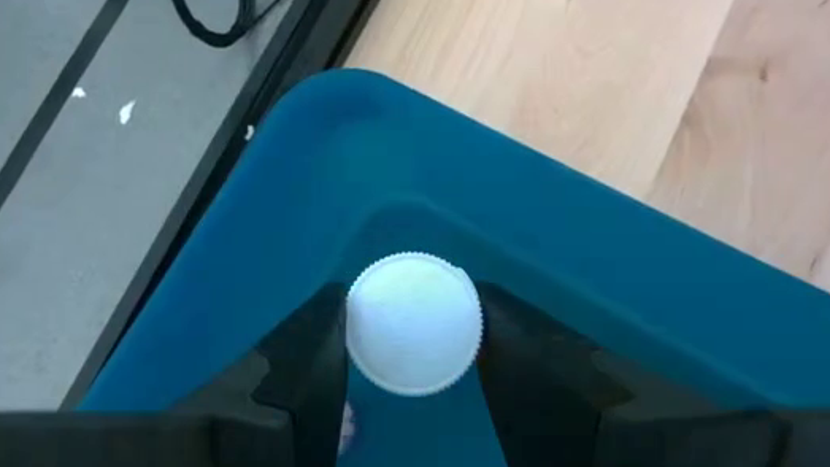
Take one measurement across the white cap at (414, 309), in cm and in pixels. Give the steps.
Actual size ≈ 2.5 cm
Edges: (414, 253), (414, 394)
Size in pixels = 394 − 253 = 141 px
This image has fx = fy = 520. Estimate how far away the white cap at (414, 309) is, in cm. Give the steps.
Depth = focal length × actual size ÷ size in pixels = 520 × 2.5 ÷ 141 = 9.2 cm
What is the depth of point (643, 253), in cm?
11.4
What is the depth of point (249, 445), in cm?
4.6
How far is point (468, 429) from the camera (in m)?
0.149
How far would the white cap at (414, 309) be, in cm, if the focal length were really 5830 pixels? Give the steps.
Depth = focal length × actual size ÷ size in pixels = 5830 × 2.5 ÷ 141 = 103.4 cm
